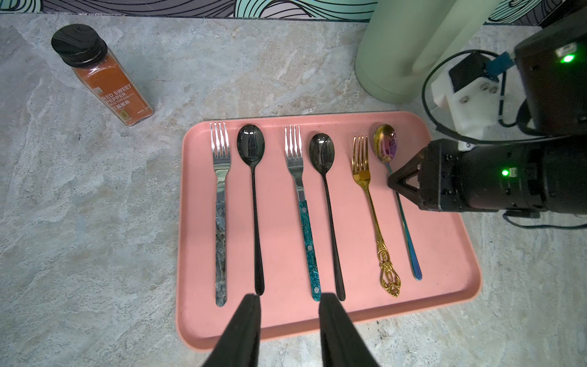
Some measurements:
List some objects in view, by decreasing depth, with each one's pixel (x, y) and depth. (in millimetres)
- iridescent spoon: [385, 139], 314 mm
- silver fork: [293, 145], 311 mm
- silver fork: [220, 144], 298 mm
- black spoon: [322, 152], 296 mm
- black spoon: [250, 143], 288 mm
- pink tray: [451, 270], 276 mm
- light green pitcher: [402, 41], 273 mm
- gold fork: [390, 280], 263 mm
- red pepper spice bottle: [79, 46], 210 mm

